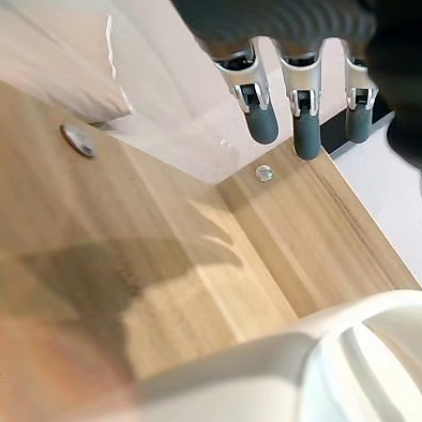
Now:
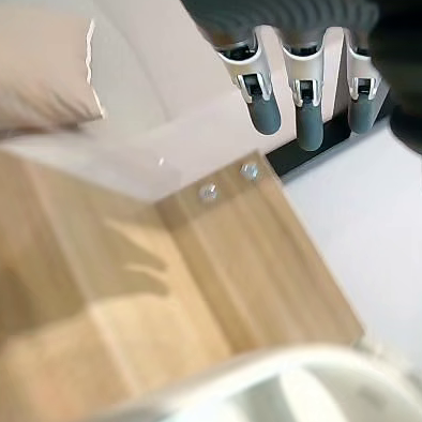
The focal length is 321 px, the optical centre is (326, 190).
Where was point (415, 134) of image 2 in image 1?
on the gripper
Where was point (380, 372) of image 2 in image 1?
out of view
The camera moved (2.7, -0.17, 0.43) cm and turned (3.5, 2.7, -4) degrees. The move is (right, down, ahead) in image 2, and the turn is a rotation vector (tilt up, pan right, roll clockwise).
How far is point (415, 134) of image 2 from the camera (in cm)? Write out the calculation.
Same point in image 1: it moves with the camera, so can't triangulate
Depth ≈ 6.1 cm
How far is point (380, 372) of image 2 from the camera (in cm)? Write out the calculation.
Same point in image 1: out of view, so can't triangulate
Depth ≈ 15.0 cm
